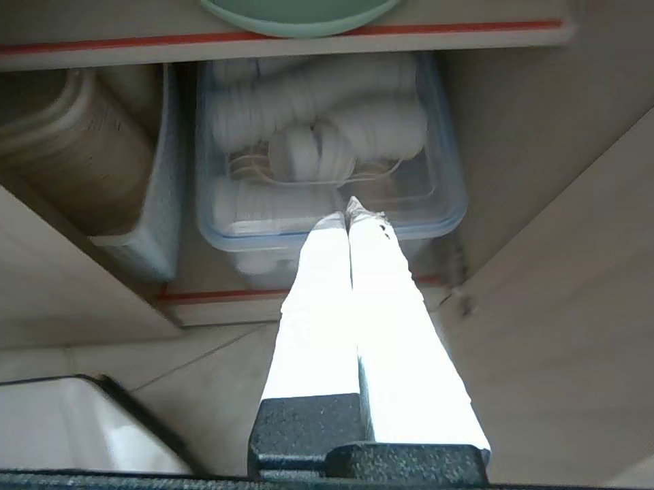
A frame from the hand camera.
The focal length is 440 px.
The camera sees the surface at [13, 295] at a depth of 44.5cm.
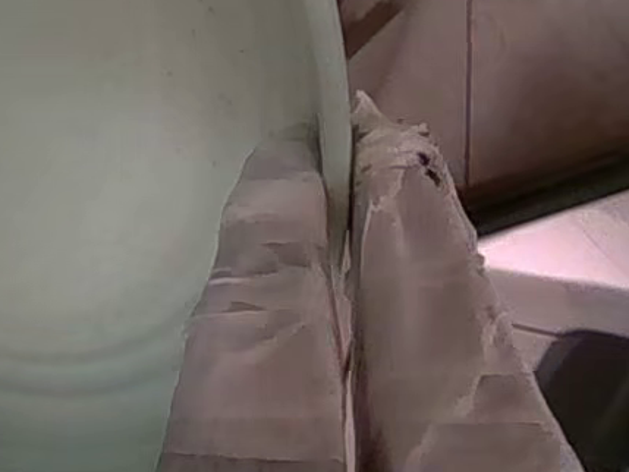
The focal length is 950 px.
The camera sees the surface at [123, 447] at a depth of 17.9cm.
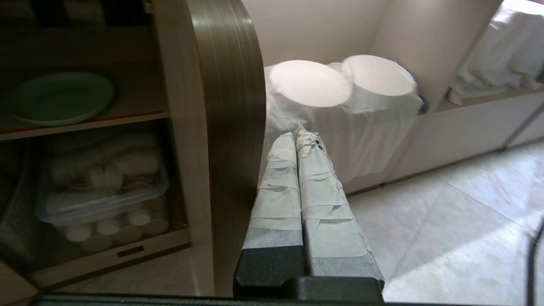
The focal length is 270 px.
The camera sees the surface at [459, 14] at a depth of 78.6cm.
